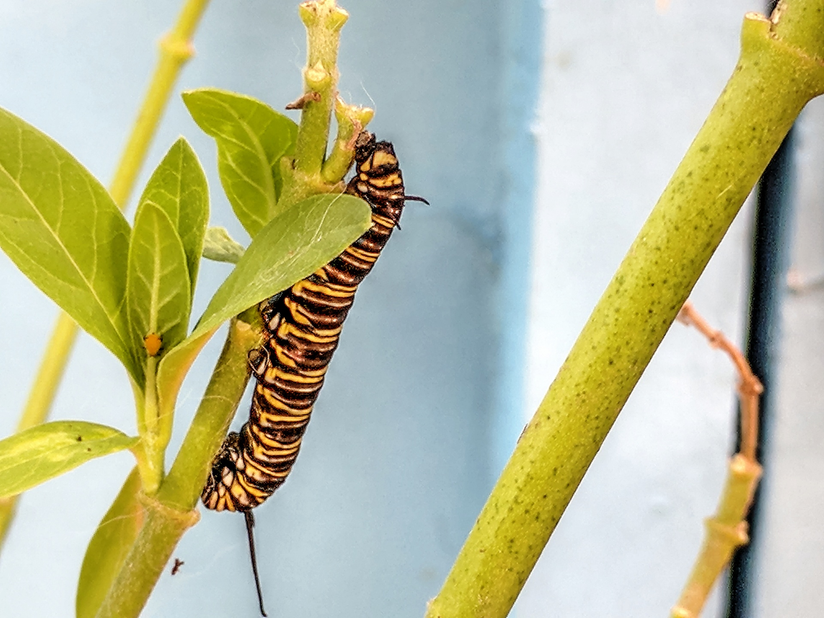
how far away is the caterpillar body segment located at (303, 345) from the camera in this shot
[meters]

0.096

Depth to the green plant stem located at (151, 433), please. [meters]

0.085

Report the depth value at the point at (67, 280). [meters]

0.085

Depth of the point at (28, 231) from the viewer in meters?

0.083

